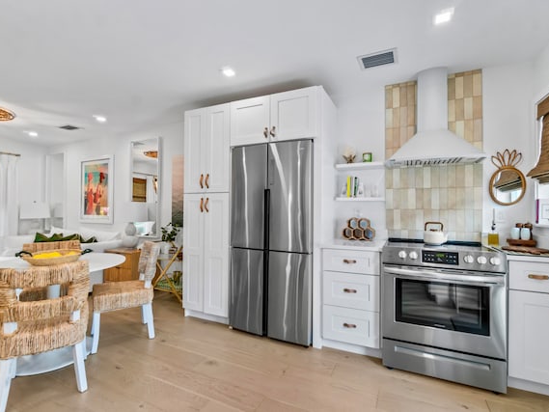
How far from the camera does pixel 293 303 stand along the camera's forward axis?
8.68 ft

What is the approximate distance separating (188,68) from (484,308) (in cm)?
323

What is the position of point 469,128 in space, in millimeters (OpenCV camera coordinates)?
(1892, -749, 2608)

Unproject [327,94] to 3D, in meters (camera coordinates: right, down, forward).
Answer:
(0.59, -1.23, 3.03)

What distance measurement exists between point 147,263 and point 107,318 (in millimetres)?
1144

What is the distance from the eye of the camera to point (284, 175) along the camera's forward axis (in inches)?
107

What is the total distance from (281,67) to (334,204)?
1.50 metres

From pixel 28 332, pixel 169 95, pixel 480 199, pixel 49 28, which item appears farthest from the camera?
pixel 169 95

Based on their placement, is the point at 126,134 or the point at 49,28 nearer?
the point at 49,28

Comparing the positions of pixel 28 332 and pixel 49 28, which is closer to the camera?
pixel 28 332

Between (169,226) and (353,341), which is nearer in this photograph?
(353,341)

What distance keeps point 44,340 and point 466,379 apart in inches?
114

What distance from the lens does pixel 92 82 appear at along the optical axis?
10.1ft

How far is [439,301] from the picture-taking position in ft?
7.01

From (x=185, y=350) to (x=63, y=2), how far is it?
2804 millimetres

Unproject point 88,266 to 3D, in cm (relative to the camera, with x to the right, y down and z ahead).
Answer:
(-127, 42, 195)

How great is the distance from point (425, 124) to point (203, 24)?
83.3 inches

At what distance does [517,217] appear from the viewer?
242cm

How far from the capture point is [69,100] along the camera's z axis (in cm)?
360

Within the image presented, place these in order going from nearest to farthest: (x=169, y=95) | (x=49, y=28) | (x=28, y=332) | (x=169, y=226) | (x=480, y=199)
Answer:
(x=28, y=332) → (x=49, y=28) → (x=480, y=199) → (x=169, y=95) → (x=169, y=226)

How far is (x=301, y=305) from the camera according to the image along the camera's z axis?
261 centimetres

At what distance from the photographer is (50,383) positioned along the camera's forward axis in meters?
2.10

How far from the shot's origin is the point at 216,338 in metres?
2.83
